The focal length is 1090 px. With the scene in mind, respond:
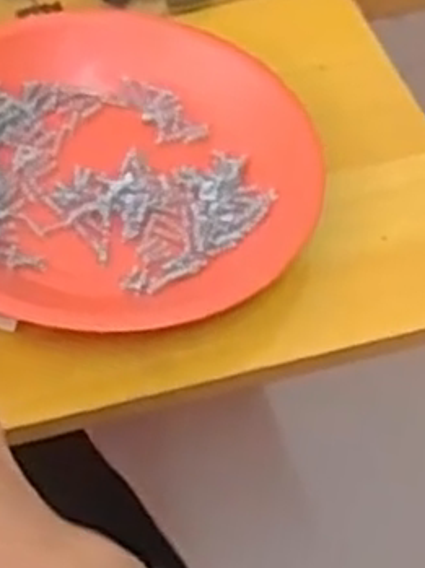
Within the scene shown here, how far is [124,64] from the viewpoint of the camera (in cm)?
55.7

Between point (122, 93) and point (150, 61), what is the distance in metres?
0.026

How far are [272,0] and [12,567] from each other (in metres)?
0.401

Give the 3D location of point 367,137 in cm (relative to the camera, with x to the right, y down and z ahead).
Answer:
(7.6, -7.2, 54.0)

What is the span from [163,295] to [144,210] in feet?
0.153

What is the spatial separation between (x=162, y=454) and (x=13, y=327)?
529mm

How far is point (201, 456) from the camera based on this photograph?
99.0 centimetres

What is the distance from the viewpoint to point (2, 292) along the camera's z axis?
1.518ft

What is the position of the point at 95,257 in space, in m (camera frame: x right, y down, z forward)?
(-0.052, -0.012, 0.482)

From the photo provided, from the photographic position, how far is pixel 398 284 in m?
0.489

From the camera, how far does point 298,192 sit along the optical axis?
19.55 inches

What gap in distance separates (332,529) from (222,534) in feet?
0.341

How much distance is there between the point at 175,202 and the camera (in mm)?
502

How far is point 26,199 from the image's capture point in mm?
496

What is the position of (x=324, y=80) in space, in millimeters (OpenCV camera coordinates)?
(57, -104, 562)

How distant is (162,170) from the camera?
0.514 meters

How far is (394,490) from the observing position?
1026mm
